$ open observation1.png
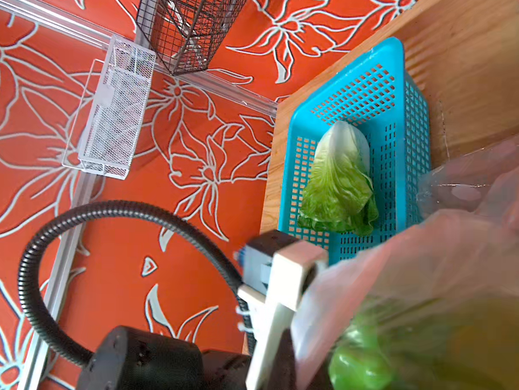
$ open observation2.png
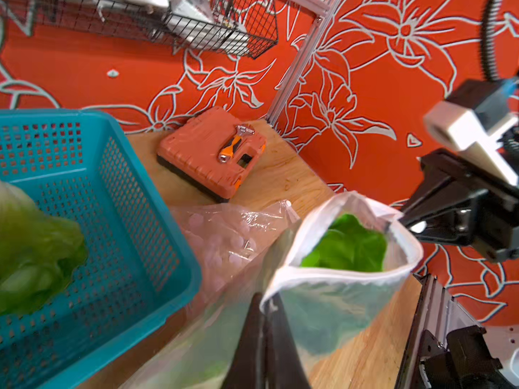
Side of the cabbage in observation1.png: right.
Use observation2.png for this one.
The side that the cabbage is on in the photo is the left.
